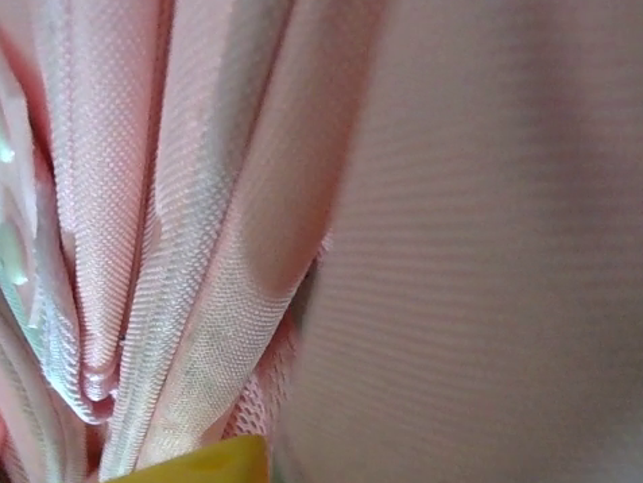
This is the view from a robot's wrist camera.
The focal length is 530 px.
Which is further into the scene, the surface at (101, 165) or the surface at (252, 476)? The surface at (101, 165)
